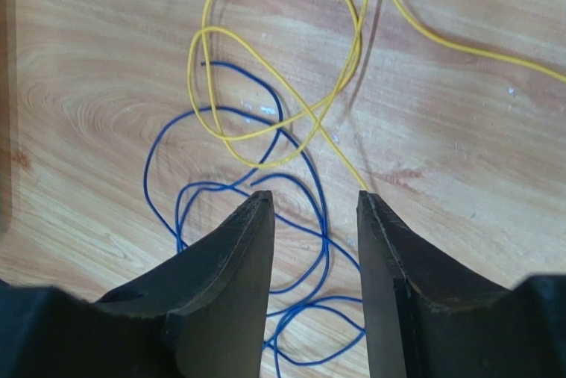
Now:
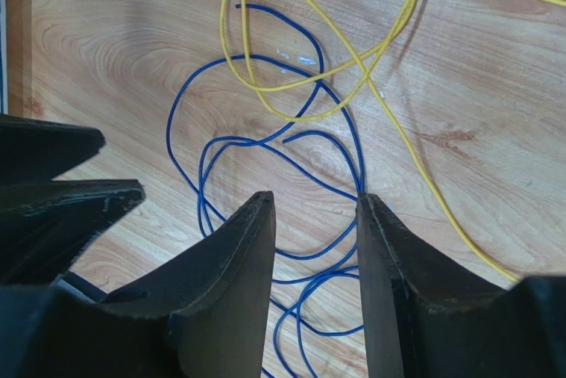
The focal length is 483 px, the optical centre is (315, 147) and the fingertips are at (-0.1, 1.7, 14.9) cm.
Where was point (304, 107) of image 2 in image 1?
[267, 153]
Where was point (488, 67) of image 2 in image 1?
[427, 111]
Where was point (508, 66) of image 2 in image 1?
[445, 110]
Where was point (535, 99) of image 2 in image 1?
[470, 139]
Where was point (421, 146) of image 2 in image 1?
[375, 184]
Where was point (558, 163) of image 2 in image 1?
[497, 195]
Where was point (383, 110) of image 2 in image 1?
[337, 153]
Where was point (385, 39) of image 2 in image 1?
[335, 89]
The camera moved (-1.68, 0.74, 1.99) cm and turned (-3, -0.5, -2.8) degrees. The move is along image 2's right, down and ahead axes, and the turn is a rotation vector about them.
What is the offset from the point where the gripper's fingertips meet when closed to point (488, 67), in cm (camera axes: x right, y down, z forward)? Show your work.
Match in image 1: (427, 111)
Lens distortion: small
Corrected for the turn = (427, 111) rotated by (3, 0.5, 2.8) degrees = (434, 91)
Shift in x = 434 - 488 = -54 px
Pixels from centre = 434 - 315 = 119 px
Depth = (focal length · move right - pixels from centre · move ahead) / shift = (483 · (-1.68) - 119 · 1.99) / (-54) = (-811.44 - 236.81) / (-54) = -1048.25 / (-54) = 19.4 cm
Right of the camera = (x - centre x) · depth / focal length = (488 - 315) · 19.4 / 483 = 6.9 cm
Down from the camera = (y - centre y) · depth / focal length = (67 - 147) · 19.4 / 483 = -3.2 cm
Offset = (right, down, depth) - fingertips = (6.9, -3.2, 19.4) - (-0.1, 1.7, 14.9) = (7.0, -4.9, 4.5) cm
Would closing now pinch that exact spot? no
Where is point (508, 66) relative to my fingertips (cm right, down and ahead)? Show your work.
Match in image 1: (445, 110)
Lens distortion: small
Corrected for the turn = (445, 110) rotated by (3, 0.5, 2.8) degrees = (452, 91)
Shift in x = 452 - 508 = -56 px
Pixels from centre = 452 - 315 = 137 px
Depth = (focal length · move right - pixels from centre · move ahead) / shift = (483 · (-1.68) - 137 · 1.99) / (-56) = (-811.44 - 272.63) / (-56) = -1084.07 / (-56) = 19.4 cm
Right of the camera = (x - centre x) · depth / focal length = (508 - 315) · 19.4 / 483 = 7.8 cm
Down from the camera = (y - centre y) · depth / focal length = (66 - 147) · 19.4 / 483 = -3.3 cm
Offset = (right, down, depth) - fingertips = (7.8, -3.3, 19.4) - (-0.1, 1.7, 14.9) = (7.9, -5.0, 4.5) cm
Would closing now pinch that exact spot? no
